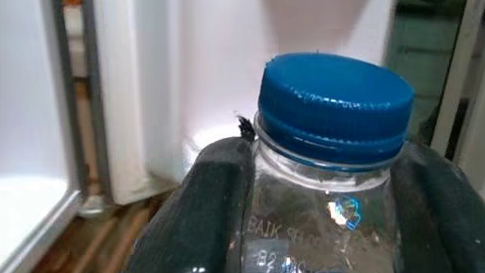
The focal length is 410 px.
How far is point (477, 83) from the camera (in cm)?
113.1
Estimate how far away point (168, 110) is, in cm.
39.9
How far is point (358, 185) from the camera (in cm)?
7.4
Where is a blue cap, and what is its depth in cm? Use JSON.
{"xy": [332, 108], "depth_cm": 6.8}
